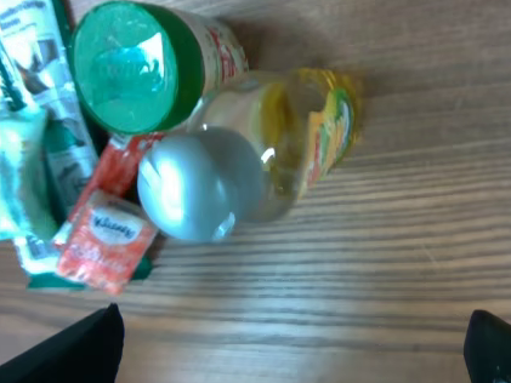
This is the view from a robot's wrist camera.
After a 5.4 centimetres push forward along its pointing axis, is the end effector still shy of the bottle at pixel (226, 173)? (Y/N) N
The green-lidded jar at pixel (155, 53): how far in front of the fingers, along the direction the hand points? Spell it out. twelve centimetres
What horizontal-and-vertical displacement aligns the gripper with the bottle at pixel (226, 173)? Spell it out. left: two centimetres and up: three centimetres
Is my end effector aligned on the green-lidded jar at pixel (155, 53) inside 3 centimetres? (Y/N) N
